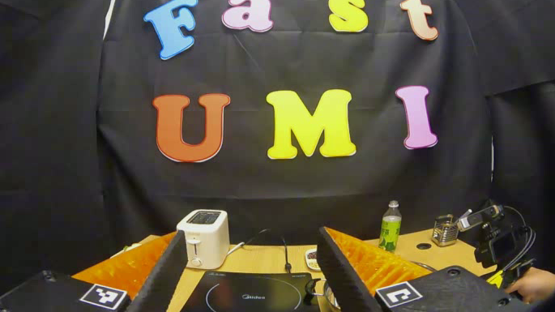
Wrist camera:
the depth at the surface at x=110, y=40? 86.7 cm.
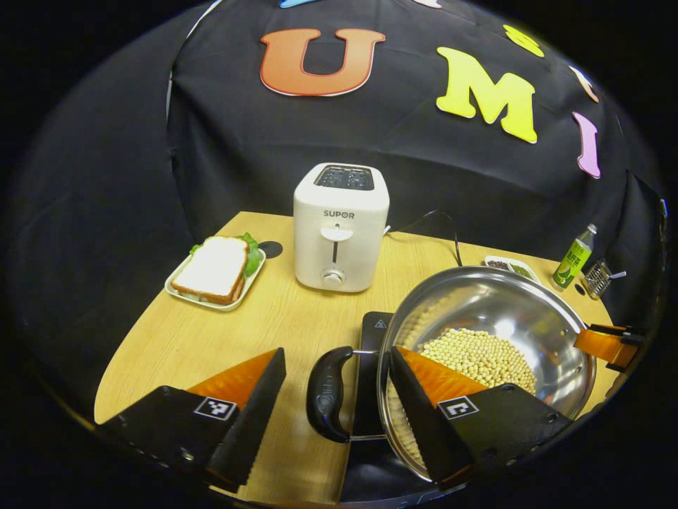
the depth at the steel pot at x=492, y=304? 21.7 cm.
